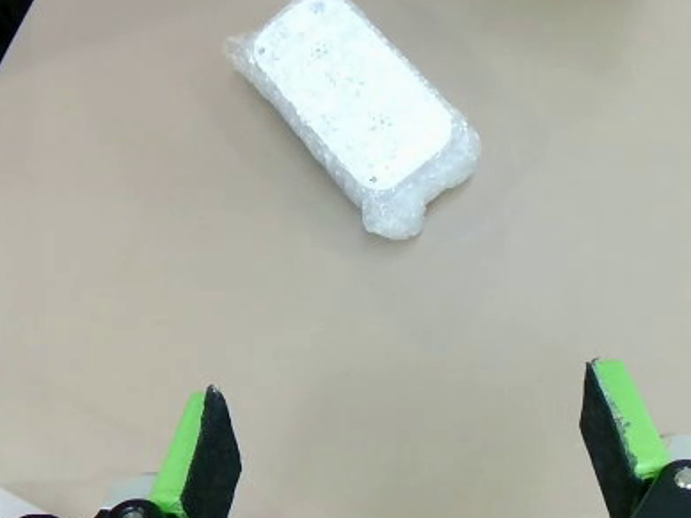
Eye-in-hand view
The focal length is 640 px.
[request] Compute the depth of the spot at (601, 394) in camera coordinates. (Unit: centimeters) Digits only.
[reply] 12.3
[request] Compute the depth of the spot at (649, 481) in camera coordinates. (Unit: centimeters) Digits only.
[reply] 9.8
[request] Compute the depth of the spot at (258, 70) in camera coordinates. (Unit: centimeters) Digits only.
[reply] 39.0
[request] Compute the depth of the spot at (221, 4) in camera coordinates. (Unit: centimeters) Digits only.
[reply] 45.3
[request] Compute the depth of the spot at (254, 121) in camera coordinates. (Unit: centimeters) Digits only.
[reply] 43.8
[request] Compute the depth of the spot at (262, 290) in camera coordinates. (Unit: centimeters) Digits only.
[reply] 42.3
